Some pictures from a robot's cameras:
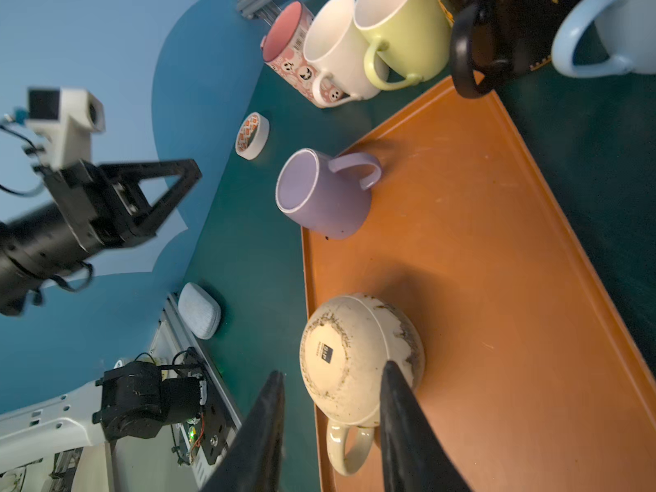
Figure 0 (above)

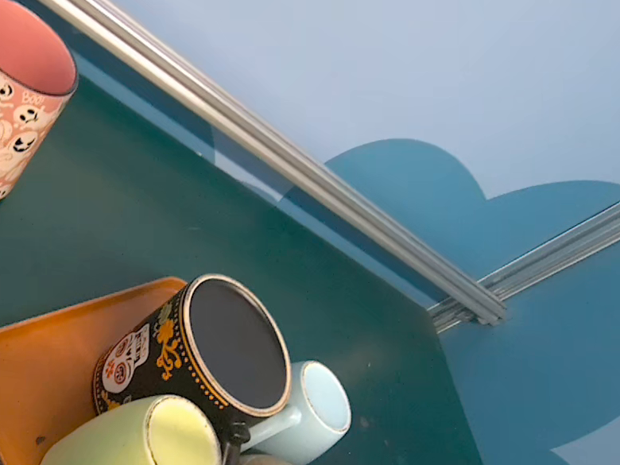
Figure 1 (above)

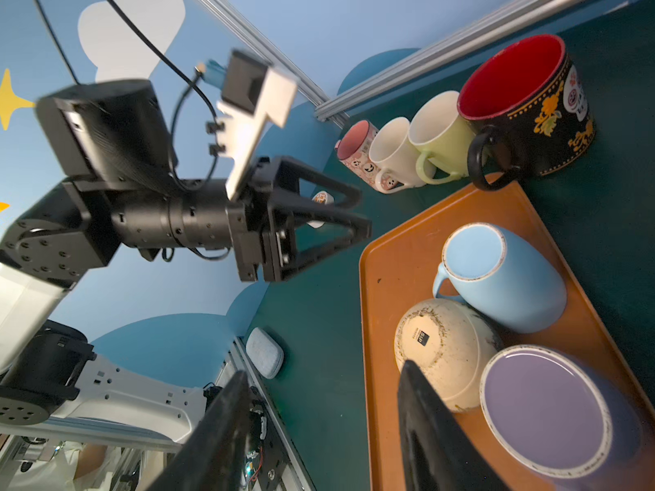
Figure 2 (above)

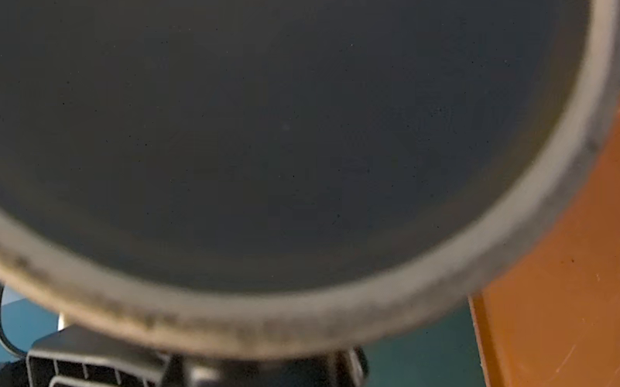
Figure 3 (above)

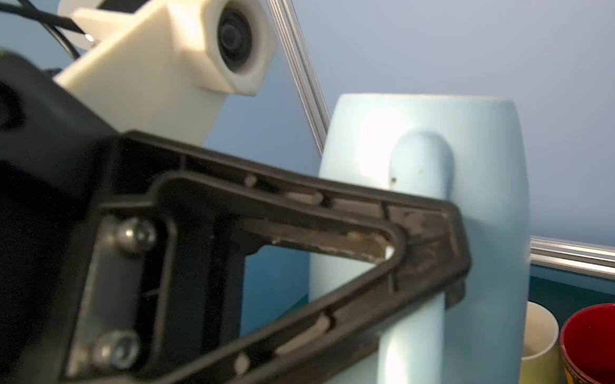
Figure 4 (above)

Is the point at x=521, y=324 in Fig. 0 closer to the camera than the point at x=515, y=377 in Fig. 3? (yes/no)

Yes

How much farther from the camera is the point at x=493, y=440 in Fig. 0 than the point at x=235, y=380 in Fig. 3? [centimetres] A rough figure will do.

15 cm

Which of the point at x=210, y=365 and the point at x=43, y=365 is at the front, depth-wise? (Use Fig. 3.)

The point at x=210, y=365

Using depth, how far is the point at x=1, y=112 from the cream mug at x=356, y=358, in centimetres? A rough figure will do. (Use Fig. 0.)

69 cm

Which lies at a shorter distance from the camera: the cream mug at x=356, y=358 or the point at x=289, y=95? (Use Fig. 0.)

The cream mug at x=356, y=358

